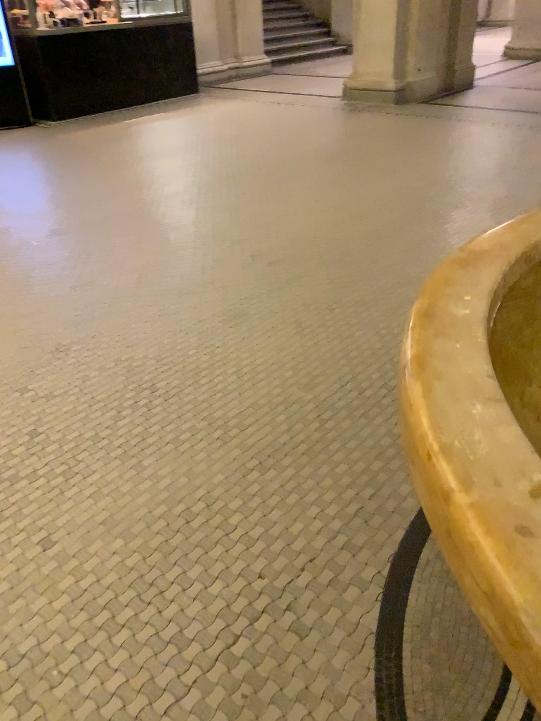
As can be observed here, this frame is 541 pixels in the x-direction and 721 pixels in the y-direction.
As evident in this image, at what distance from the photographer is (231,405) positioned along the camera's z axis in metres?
2.17

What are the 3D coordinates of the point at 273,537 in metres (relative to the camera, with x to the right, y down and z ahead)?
(0.01, 0.51, 1.65)

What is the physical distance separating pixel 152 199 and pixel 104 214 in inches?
15.7

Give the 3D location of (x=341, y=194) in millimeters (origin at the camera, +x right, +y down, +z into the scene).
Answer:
(518, -1145, 4312)

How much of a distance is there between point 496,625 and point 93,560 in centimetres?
127

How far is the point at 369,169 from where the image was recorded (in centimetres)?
486

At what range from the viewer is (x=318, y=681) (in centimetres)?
130

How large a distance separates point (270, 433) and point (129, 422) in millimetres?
508

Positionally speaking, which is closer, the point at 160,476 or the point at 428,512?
the point at 428,512

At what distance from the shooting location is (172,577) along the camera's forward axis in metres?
1.54

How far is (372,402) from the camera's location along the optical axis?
216 centimetres

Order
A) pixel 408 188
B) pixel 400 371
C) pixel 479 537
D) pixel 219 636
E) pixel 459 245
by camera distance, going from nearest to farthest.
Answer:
pixel 479 537 → pixel 400 371 → pixel 219 636 → pixel 459 245 → pixel 408 188

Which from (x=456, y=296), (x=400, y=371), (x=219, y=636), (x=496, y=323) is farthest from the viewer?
(x=219, y=636)

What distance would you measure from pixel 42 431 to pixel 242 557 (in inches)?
36.7

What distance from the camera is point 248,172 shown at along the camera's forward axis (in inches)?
193

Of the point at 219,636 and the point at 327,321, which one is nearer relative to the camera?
the point at 219,636

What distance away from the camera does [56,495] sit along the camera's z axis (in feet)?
5.99

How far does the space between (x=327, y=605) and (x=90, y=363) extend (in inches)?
57.6

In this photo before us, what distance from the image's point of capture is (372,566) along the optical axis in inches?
61.0

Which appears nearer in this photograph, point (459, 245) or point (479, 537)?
point (479, 537)

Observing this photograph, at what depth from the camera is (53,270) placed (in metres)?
3.34

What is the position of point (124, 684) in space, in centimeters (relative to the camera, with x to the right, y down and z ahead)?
(-32, 73, 131)

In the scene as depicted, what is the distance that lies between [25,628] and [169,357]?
1.23 meters
